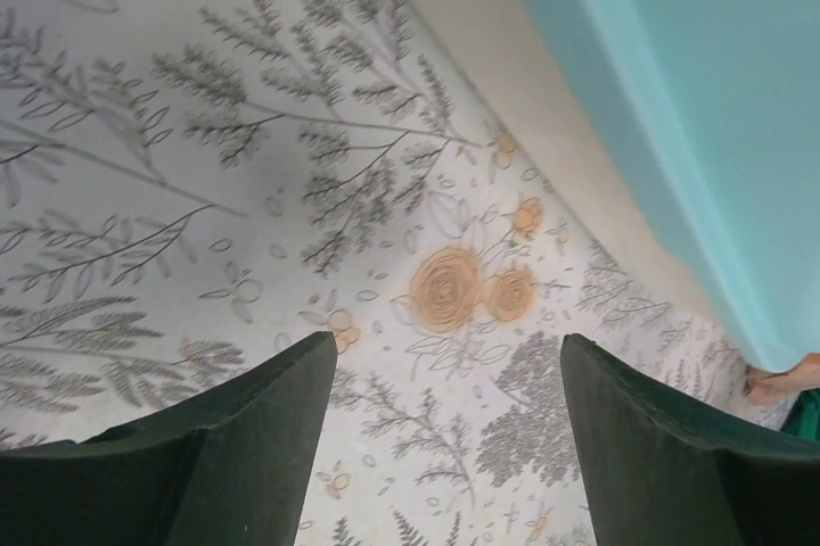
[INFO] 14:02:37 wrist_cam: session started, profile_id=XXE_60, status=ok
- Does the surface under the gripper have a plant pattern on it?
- Yes, leafy sprigs and flowers
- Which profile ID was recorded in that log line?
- XXE_60
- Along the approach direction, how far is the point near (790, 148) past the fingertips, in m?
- 0.019m
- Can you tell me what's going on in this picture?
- Two dark gripper fingers hover over a pale surface printed with grey leaves and orange flowers, with a smooth light-blue object at the upper right.
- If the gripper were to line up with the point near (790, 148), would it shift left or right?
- right
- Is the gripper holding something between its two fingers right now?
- No, there is nothing held between the fingers.
